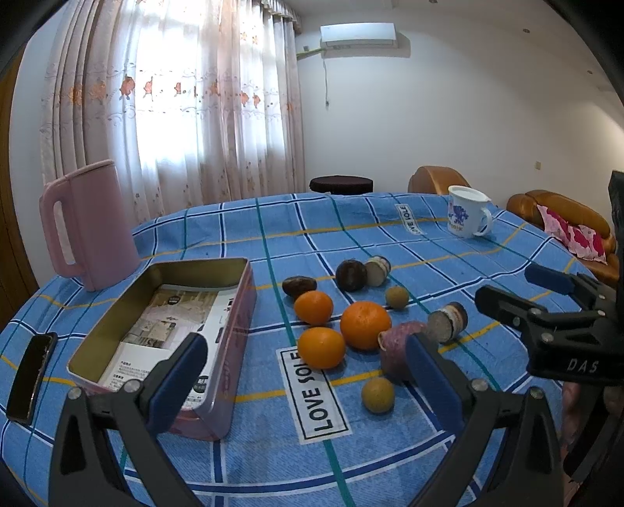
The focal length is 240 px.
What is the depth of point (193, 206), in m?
1.253
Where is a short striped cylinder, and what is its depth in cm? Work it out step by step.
Pixel: (377, 270)
Endpoints: (376, 255), (380, 286)
Apparent size = √((380 − 376)² + (286 − 255)²) = 31 px
True size ≈ 3.9 cm
Distance from the camera = focal length × true size ÷ apparent size = 240 × 3.9 ÷ 31 = 30.2 cm
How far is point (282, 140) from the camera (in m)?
1.991
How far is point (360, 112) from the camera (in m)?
2.103
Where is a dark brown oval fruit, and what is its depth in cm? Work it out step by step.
Pixel: (299, 286)
Endpoints: (284, 292), (312, 278)
Apparent size = √((312 − 284)² + (292 − 278)²) = 31 px
True size ≈ 3.6 cm
Distance from the camera = focal length × true size ÷ apparent size = 240 × 3.6 ÷ 31 = 27.9 cm
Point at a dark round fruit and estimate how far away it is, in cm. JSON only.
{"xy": [351, 275], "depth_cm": 28.0}
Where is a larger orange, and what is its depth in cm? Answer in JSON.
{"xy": [366, 325], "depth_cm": 19.6}
